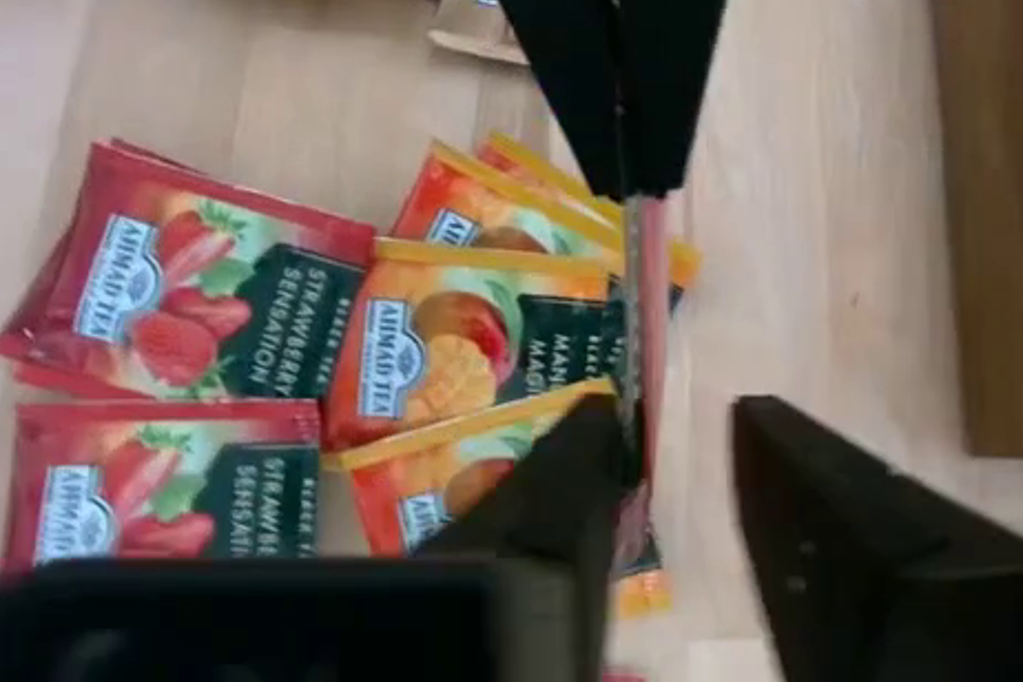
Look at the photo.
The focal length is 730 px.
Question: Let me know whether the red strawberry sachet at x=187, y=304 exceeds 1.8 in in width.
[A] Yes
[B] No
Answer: [A]

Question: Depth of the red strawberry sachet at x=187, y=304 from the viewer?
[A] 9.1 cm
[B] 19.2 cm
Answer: [B]

